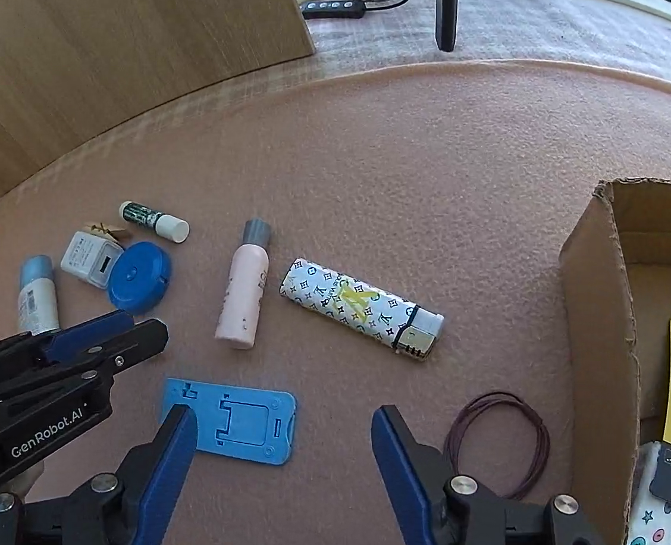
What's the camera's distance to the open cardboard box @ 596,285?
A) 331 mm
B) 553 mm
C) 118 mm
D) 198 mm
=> C
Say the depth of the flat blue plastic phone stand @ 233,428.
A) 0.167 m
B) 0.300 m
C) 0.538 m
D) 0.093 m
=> A
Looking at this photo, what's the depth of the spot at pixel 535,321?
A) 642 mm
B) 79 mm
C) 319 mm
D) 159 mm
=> D
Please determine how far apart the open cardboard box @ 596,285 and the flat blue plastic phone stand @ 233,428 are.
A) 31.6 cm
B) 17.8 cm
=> B
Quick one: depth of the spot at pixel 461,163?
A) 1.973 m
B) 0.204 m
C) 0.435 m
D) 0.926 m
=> B
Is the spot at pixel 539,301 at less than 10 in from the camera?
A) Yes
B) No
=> A
